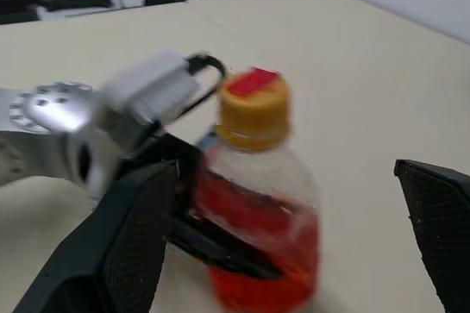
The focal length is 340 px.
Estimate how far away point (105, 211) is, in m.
0.068
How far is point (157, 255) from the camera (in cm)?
8.3
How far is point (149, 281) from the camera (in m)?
0.077
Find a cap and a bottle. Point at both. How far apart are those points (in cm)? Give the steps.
Cap: at (253, 117), depth ~ 13.1 cm
Bottle: at (243, 166), depth ~ 14.8 cm
Offset in the image plane ~ 2.1 cm
Depth offset = 14.8 - 13.1 = 1.7 cm
Straight-line distance = sqrt(offset in the image plane**2 + depth offset**2) = sqrt(2.1**2 + 1.7**2) = 2.7 cm
